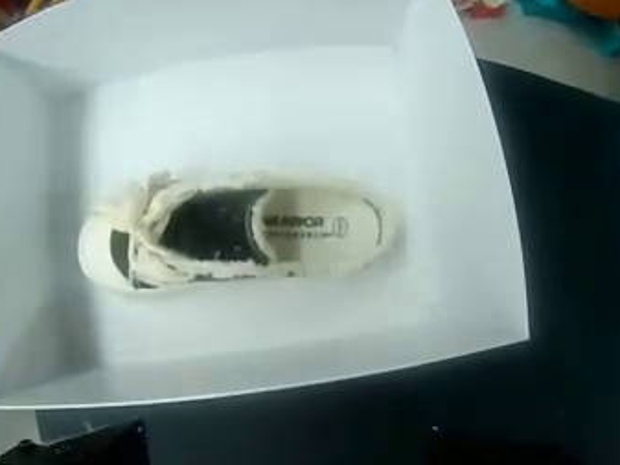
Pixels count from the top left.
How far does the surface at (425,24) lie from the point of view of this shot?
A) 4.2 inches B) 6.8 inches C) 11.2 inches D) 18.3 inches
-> C
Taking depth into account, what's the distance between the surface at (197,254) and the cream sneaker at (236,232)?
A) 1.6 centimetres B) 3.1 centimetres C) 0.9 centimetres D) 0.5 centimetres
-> B
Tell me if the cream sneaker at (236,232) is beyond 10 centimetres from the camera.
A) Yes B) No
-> A
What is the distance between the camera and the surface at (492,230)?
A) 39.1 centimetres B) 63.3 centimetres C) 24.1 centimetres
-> C
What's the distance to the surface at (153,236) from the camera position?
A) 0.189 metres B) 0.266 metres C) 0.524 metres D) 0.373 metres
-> B
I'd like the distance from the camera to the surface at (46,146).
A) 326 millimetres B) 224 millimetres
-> A
